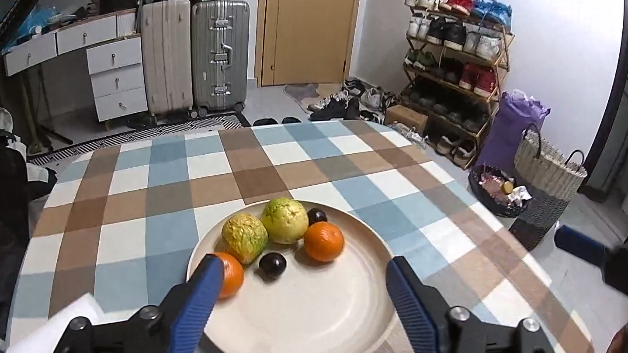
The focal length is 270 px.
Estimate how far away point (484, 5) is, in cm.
116.9
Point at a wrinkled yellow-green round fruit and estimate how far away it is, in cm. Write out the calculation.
Position in the image: (244, 235)
Endpoints: (227, 219), (261, 253)
Apparent size = √((261 − 227)² + (253 − 219)²) = 48 px
Real size ≈ 5.1 cm
Depth = focal length × real size ÷ apparent size = 270 × 5.1 ÷ 48 = 28.7 cm
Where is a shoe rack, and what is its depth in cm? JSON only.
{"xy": [502, 65], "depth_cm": 130.0}
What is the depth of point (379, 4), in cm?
248.6
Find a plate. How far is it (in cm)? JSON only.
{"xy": [310, 323], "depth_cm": 24.7}
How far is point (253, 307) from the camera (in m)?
0.255
